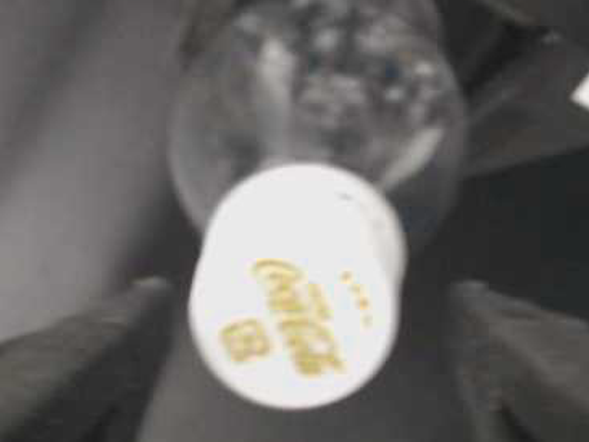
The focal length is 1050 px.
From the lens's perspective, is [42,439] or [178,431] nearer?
[42,439]

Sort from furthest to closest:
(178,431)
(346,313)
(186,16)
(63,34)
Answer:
(178,431), (63,34), (186,16), (346,313)

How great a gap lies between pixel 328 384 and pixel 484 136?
11.4cm

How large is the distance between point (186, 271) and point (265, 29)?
159 mm

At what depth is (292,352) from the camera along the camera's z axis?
0.15 metres

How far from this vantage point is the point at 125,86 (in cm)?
33.7

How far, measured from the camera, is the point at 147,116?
34.0 cm

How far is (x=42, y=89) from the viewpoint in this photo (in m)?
0.34

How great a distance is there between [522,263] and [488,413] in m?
0.22

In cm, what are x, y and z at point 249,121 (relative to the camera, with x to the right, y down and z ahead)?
(-0.9, -1.9, 20.3)

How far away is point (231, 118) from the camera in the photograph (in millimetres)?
206

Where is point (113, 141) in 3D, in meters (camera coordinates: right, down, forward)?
(-0.059, -0.026, 0.343)

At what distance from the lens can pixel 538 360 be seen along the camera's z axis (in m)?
0.11

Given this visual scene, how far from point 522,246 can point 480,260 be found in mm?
15

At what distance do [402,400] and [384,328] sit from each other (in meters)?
0.23

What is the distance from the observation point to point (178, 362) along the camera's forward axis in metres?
0.37

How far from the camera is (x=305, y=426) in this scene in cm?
37.5

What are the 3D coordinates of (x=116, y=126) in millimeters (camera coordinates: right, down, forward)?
(-57, -30, 341)

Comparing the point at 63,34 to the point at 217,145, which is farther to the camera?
the point at 63,34

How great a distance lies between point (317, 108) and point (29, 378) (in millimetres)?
105

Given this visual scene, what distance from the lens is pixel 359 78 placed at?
0.20 metres

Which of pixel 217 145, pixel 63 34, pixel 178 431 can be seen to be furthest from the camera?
pixel 178 431

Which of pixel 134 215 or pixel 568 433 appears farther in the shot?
pixel 134 215
